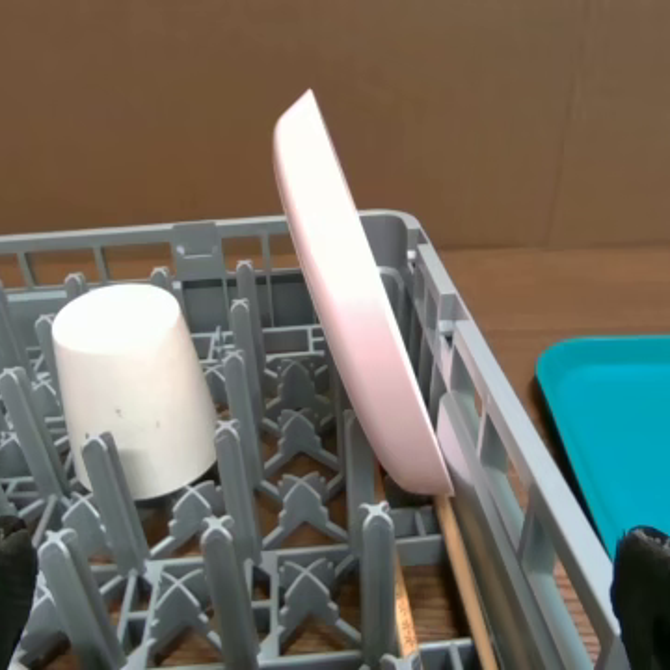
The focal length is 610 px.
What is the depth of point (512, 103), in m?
0.526
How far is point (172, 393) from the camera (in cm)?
27.2
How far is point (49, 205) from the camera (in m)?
0.595
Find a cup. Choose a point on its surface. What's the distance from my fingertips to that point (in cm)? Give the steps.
Where the fingertips would meet: pixel (322, 550), depth ≈ 9.5 cm
Cup: pixel (129, 369), depth ≈ 25.6 cm
Forward = object depth - fingertip depth = 25.6 - 9.5 = 16.1 cm
Right of the fingertips ≈ -8.4 cm
Down from the fingertips ≈ -2.0 cm
Total distance = sqrt(forward^2 + right^2 + down^2) = sqrt(16.1^2 + (-8.4)^2 + (-2.0)^2) = 18.3 cm
